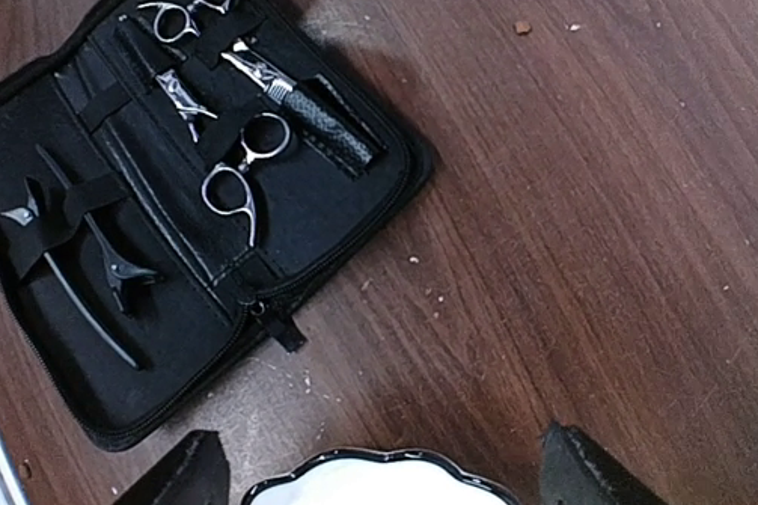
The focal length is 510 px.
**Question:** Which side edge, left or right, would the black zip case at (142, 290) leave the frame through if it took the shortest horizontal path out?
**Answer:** Left

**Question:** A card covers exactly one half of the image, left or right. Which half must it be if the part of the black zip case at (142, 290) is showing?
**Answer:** Right

